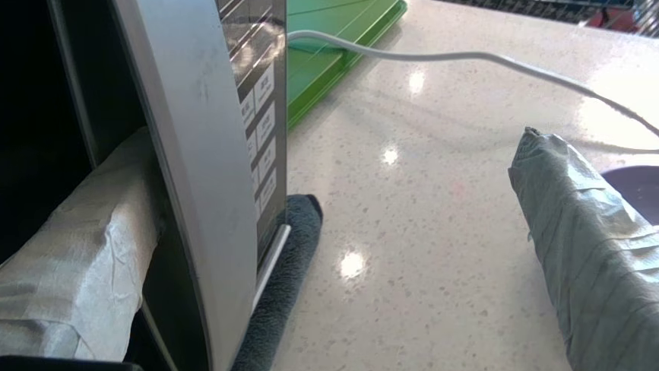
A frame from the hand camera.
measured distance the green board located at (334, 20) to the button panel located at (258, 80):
401 millimeters
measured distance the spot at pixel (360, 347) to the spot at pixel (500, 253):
126 millimeters
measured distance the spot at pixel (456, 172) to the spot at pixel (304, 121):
141 millimeters
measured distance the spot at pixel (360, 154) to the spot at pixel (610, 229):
325 millimeters
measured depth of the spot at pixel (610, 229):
95 millimeters
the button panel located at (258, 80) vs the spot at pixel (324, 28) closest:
the button panel located at (258, 80)
